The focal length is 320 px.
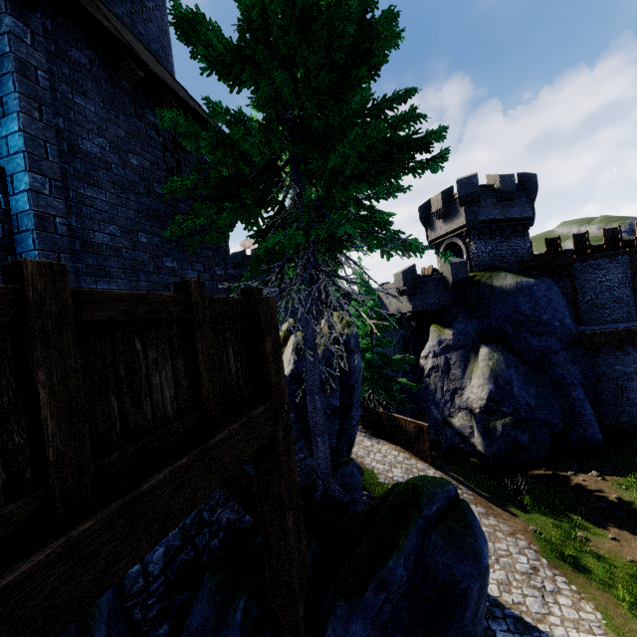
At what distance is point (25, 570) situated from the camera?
112cm

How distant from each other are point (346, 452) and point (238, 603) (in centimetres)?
708

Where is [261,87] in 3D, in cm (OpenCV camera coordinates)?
(-89, -361, 497)

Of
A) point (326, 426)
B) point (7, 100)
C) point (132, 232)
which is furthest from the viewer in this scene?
point (326, 426)

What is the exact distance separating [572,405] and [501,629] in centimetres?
1340

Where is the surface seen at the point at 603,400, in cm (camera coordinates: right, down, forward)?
(1670, 481, 1866)

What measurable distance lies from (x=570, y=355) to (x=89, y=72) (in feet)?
77.9

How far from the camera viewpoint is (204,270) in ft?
25.4

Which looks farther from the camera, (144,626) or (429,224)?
(429,224)

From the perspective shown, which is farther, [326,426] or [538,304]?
[538,304]

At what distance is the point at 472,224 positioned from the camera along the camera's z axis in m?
22.9

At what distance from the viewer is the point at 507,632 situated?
8.36 meters

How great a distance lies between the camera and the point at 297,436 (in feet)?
29.0

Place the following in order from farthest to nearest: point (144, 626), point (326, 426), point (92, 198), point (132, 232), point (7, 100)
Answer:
point (326, 426)
point (132, 232)
point (92, 198)
point (144, 626)
point (7, 100)

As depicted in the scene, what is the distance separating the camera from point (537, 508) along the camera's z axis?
42.6 ft

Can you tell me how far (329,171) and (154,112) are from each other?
14.4 ft

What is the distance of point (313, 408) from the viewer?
562 cm

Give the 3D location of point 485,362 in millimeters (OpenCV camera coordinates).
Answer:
(9790, 2601, 18703)

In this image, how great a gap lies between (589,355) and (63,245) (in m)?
24.4

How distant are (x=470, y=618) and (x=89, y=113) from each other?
29.8 ft

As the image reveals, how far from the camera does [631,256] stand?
2359 centimetres

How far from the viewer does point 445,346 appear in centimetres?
2092

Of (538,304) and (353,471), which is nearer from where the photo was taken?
(353,471)
